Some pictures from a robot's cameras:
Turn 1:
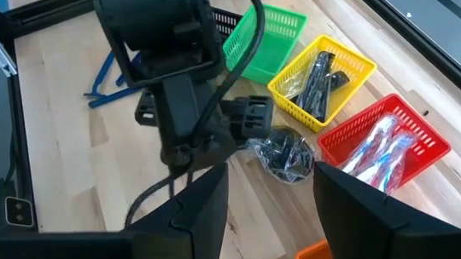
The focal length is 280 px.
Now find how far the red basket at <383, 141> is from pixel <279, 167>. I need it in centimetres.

15.3 cm.

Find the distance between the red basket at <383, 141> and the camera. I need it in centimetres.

38.0 cm.

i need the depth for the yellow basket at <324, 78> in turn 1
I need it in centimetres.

46.6 cm.

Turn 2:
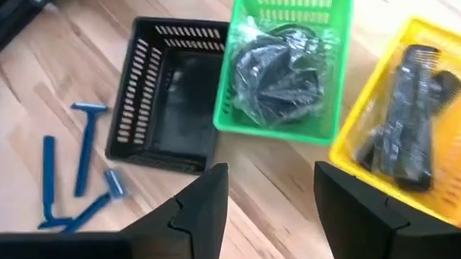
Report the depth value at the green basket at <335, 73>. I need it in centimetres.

25.0 cm.

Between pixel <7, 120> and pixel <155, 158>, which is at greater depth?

Pixel <7, 120>.

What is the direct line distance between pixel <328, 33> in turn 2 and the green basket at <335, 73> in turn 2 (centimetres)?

6.8 cm.

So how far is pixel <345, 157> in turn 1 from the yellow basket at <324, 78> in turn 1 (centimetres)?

13.9 cm.

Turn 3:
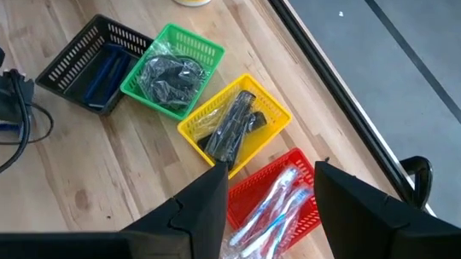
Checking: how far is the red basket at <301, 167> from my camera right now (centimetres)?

44.0 cm.

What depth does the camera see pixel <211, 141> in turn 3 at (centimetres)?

46.1 cm.

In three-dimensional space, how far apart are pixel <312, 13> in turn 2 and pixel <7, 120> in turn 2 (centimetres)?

42.1 cm.

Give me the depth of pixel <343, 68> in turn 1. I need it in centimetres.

48.4 cm.

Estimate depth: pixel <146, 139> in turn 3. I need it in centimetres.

46.9 cm.

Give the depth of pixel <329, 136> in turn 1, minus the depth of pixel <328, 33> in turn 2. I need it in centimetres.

10.3 cm.

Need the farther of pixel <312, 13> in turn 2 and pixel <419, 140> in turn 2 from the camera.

Pixel <312, 13> in turn 2.

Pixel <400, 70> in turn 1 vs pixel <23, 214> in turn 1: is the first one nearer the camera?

No.

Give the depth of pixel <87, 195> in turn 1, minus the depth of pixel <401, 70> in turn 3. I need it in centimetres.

-120.0 cm.

